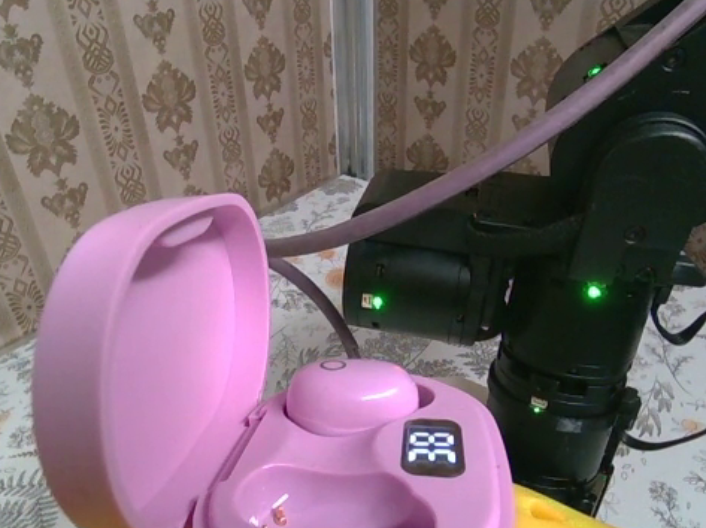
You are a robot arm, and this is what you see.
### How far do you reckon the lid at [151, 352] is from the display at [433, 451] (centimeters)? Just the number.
4.0

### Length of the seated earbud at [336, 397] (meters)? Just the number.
0.021

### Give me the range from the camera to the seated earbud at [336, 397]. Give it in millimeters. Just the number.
87

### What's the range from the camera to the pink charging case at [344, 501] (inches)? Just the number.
2.9

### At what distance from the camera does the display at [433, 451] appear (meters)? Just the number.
0.079

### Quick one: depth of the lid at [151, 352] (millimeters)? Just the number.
78

